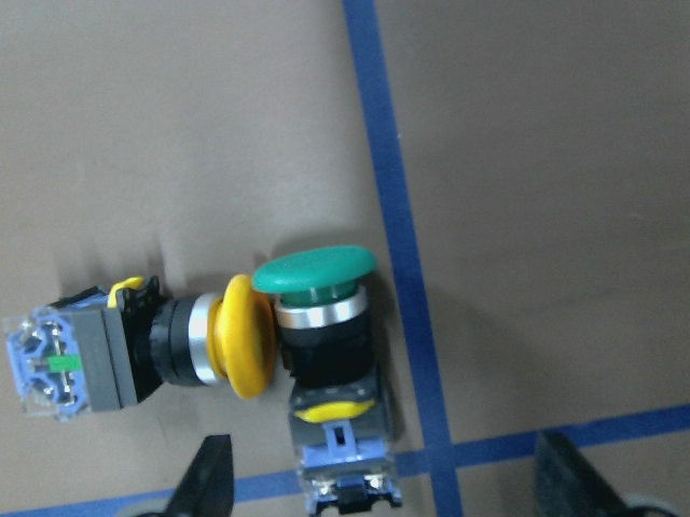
- How far laterally do the gripper fingers have to travel to be aligned with the yellow-capped button seen at column 163, row 345? Tell me briefly.
- Approximately 6.9 cm left.
- To aim at the green-capped button seen at column 323, row 322, where should the TCP go, across and up or down? Reply in plain English.
- Needs 1.9 cm left and 4.0 cm up to point at the green-capped button seen at column 323, row 322.
- up or down, tool frame, gripper line to the yellow-capped button seen at column 163, row 345, how far
Tell me briefly.
- Around 3.2 cm up, I think.
